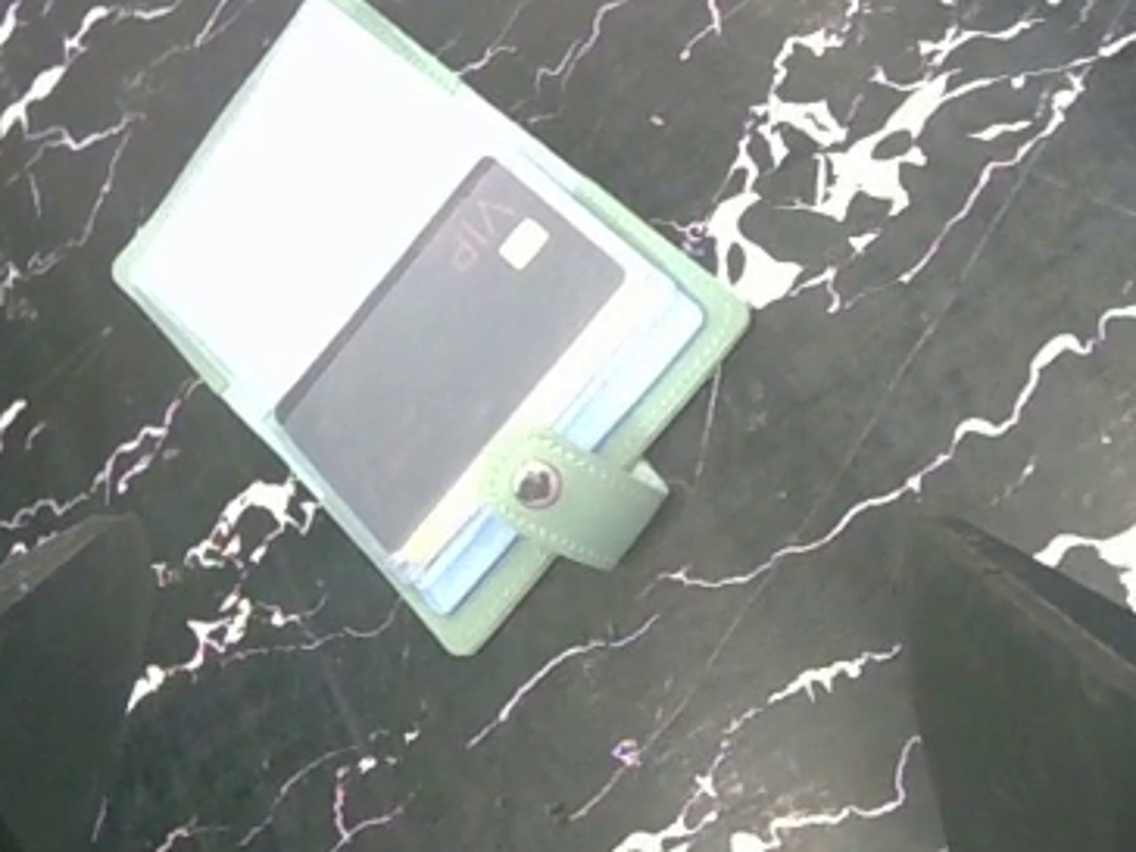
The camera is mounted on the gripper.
the black VIP card actual length (cm): 8
